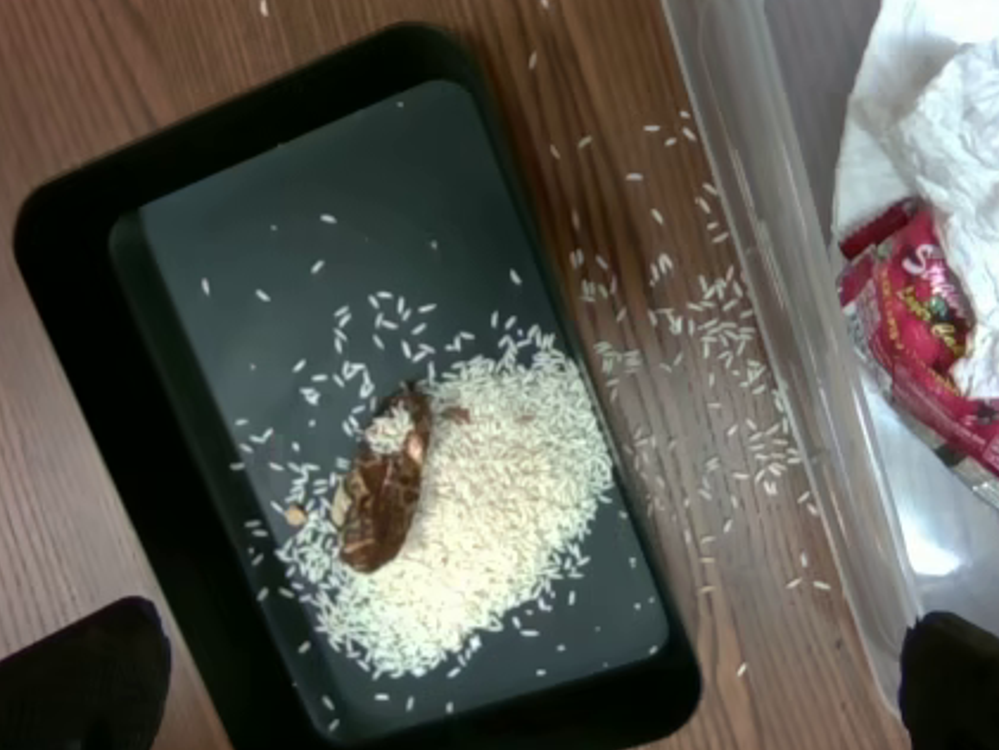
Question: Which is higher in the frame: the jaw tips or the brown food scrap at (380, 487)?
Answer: The brown food scrap at (380, 487).

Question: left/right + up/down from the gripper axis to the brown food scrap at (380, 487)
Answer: Left: 6.0 cm, down: 9.7 cm.

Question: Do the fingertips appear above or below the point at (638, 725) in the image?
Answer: Above.

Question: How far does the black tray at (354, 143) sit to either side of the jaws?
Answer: Left: 7.1 cm.

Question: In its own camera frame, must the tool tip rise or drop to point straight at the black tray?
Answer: Up.

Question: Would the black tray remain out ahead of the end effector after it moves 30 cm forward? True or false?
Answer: False.

